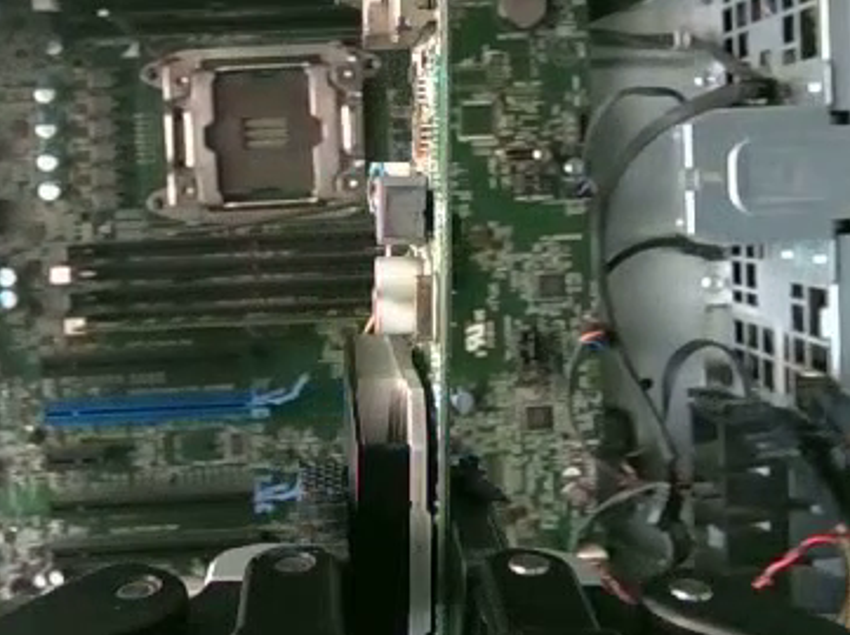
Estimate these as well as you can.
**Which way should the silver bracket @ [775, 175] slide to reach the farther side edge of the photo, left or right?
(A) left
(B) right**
A

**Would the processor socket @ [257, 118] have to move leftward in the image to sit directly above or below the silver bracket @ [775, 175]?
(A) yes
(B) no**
B

